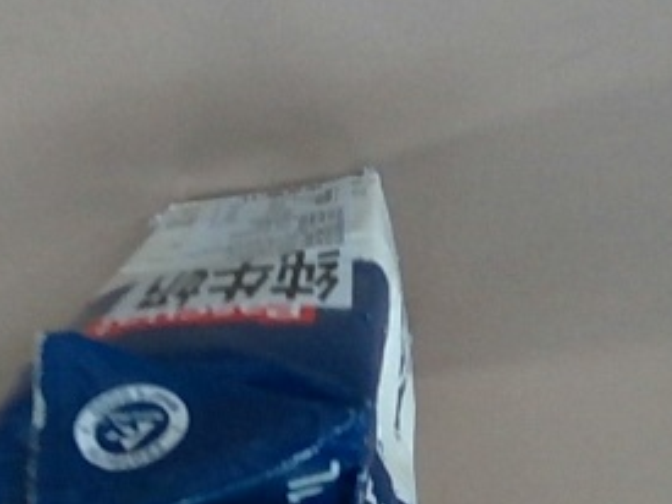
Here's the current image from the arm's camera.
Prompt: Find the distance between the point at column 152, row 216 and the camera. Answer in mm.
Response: around 320 millimeters

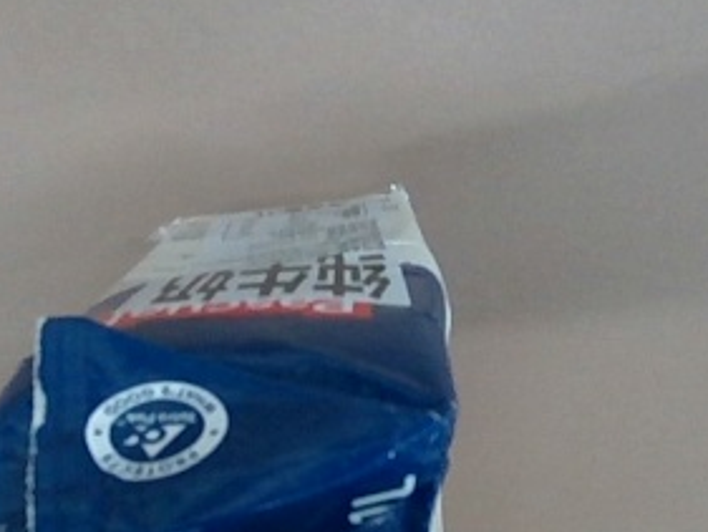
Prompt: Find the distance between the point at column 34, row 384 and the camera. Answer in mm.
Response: around 120 millimeters

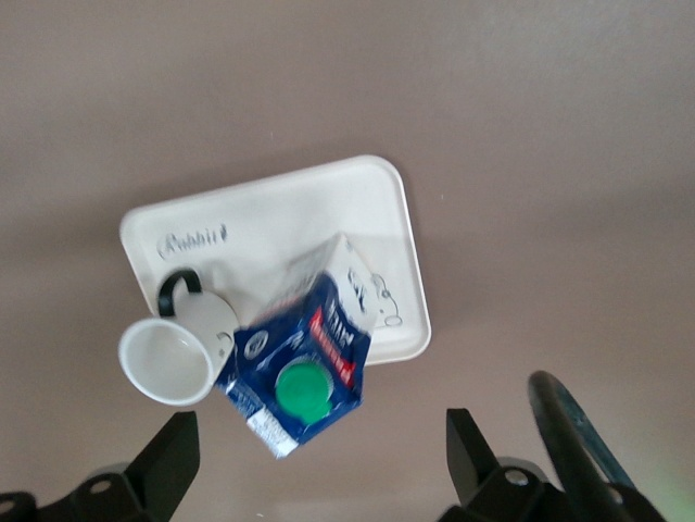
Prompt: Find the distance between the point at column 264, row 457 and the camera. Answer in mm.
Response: around 553 millimeters

